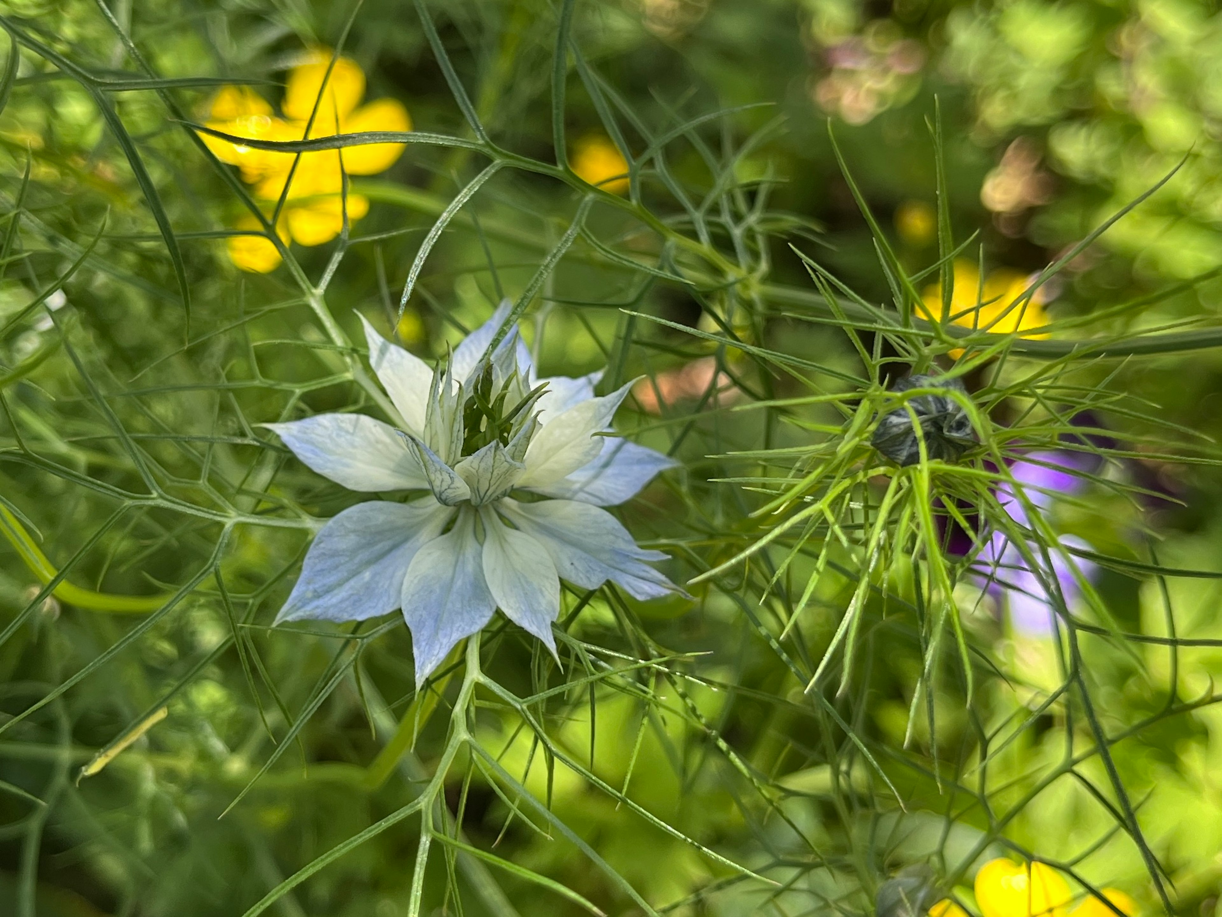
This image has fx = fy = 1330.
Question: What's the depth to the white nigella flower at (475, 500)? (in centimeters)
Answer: 13.2

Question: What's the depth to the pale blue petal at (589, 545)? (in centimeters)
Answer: 13.3

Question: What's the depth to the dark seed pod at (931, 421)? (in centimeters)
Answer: 12.4

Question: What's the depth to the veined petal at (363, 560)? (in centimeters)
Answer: 13.0

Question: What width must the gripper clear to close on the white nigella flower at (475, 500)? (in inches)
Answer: 1.5

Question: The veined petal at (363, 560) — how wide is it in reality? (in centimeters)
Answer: 1.1

